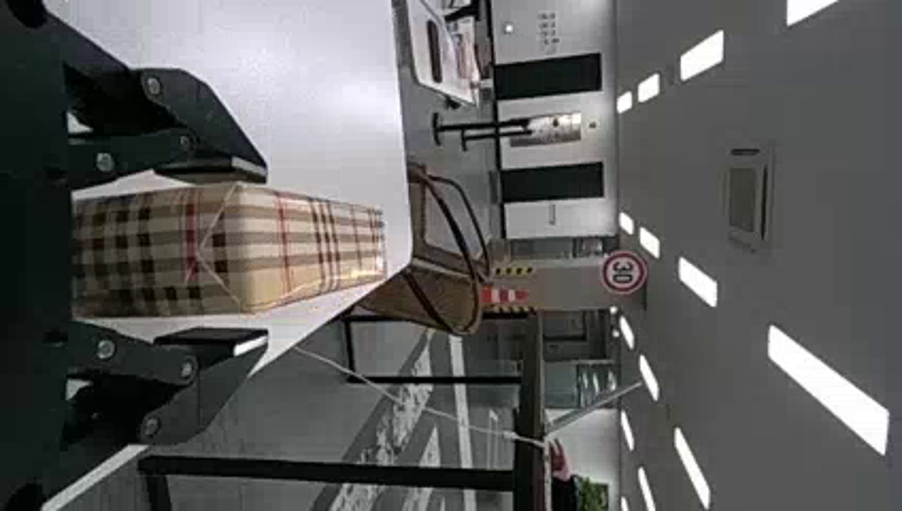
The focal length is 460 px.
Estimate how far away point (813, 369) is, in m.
2.998
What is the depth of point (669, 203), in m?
6.225
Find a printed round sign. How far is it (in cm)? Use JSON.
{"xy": [624, 271], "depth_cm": 473.8}
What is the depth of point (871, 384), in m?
2.520
